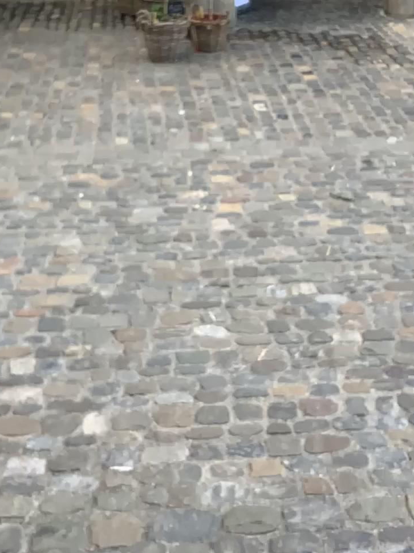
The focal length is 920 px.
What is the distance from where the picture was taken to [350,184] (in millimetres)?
4199

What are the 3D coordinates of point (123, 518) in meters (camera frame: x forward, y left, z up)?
(2.22, 0.20, -0.56)

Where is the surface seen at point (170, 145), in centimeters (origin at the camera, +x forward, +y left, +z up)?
(468, 19, 67)

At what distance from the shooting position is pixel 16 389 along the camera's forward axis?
2.70m

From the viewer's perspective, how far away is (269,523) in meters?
2.21

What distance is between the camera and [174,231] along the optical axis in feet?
12.2

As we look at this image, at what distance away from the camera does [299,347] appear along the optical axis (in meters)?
2.93

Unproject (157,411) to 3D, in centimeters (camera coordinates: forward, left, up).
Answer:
(262, 14, -37)

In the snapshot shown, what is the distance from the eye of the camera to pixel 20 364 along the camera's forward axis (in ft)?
9.28

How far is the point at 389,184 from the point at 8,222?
1717 millimetres

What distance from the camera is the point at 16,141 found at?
477 cm

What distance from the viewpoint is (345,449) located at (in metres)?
2.45

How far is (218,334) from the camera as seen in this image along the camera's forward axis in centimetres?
301
